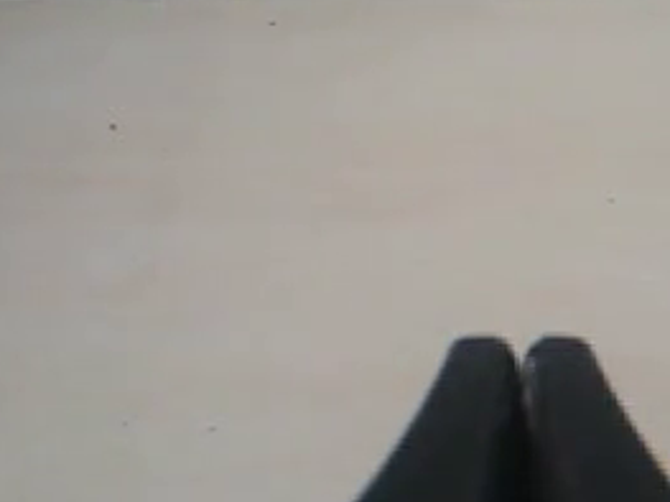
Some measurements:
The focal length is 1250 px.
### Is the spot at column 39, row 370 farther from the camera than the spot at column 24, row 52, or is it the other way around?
The spot at column 24, row 52 is further away.

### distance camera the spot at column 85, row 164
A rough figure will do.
I'd estimate 60 cm.

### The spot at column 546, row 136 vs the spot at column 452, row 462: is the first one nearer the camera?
nope

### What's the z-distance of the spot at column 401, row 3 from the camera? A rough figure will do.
Depth: 73 cm.

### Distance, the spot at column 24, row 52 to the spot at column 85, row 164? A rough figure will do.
Just about 15 cm.

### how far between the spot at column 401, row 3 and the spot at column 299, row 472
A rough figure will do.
The distance is about 39 cm.

